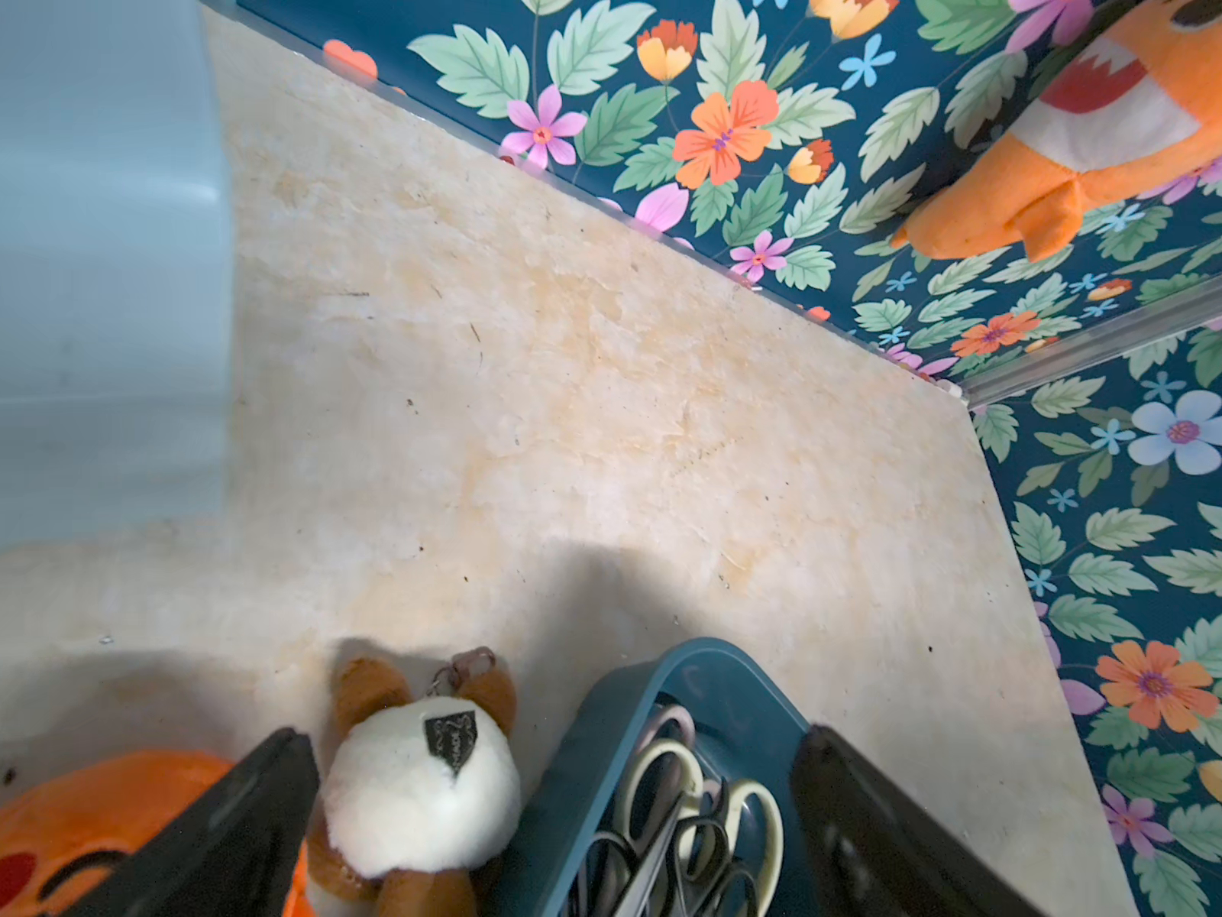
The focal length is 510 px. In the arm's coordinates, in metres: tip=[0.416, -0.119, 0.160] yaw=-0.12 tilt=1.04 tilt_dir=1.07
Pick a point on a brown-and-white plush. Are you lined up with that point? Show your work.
Brown-and-white plush: at (421, 782)
Spot straight below the gripper: (393, 743)
Offset right in the image: about 0.010 m
Offset up in the image: about -0.012 m
Image right, in the arm's axes = (cos(yaw), sin(yaw)) = (cos(-0.12), sin(-0.12)) = (0.993, -0.120)
Image up, in the arm's axes = (-sin(yaw), cos(yaw)) = (0.120, 0.993)
Move = offset right * image right + offset up * image up = 0.010 * (0.993, -0.120) + (-0.012) * (0.120, 0.993) = (0.008, -0.013) m
New position = tip + move = (0.416, -0.119) + (0.008, -0.013) = (0.424, -0.132) m
Distance to move = sqrt(0.008^2 + (-0.013)^2) = 0.015 m
Lined up (within 0.02 m)? 0.015 < 0.02, so yes
